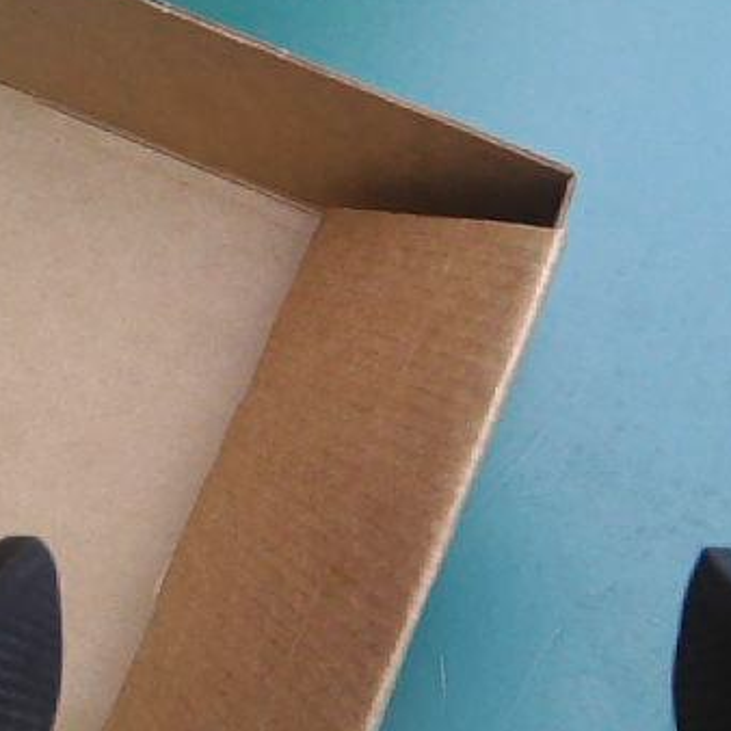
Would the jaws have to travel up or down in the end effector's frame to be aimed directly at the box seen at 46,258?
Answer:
Down.
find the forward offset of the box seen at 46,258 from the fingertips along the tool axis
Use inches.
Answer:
8.5 in.
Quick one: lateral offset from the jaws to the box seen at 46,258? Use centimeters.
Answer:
Left 9.9 cm.
